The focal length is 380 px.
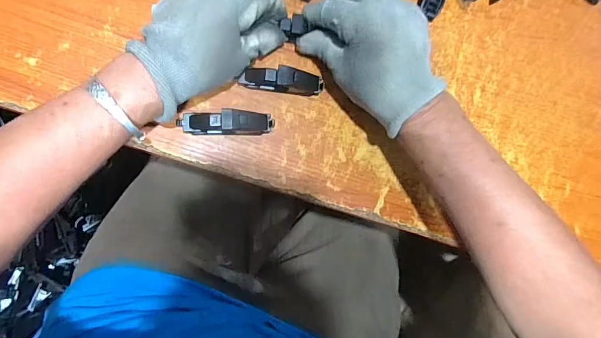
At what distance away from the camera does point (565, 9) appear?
42.4 centimetres

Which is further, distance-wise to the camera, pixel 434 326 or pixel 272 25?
pixel 434 326

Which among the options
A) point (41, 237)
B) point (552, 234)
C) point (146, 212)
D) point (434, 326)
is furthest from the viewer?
point (41, 237)

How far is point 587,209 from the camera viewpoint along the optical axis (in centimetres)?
41.0

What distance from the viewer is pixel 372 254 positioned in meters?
0.469

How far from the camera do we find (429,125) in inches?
11.66

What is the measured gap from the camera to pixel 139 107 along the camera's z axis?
0.264 m

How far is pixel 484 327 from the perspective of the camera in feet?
1.329

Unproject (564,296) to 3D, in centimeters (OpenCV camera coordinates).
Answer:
(17.0, 8.2, 26.9)

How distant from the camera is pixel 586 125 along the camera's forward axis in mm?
417

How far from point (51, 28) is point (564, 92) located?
500 millimetres

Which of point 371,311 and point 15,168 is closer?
point 15,168

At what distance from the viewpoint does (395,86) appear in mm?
289

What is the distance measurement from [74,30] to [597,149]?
0.519m

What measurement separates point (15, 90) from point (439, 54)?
389mm

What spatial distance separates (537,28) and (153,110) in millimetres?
399

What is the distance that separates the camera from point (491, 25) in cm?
40.1

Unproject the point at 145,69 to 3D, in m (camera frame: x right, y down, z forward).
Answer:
(-0.113, -0.073, 0.262)

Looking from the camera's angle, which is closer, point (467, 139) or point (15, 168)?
point (15, 168)

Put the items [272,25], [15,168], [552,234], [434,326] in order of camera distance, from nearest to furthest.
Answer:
[15,168] < [552,234] < [272,25] < [434,326]

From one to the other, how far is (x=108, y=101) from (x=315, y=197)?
0.622 ft

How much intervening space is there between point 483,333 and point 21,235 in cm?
41.5

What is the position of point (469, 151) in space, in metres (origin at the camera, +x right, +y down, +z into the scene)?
(0.123, -0.014, 0.290)
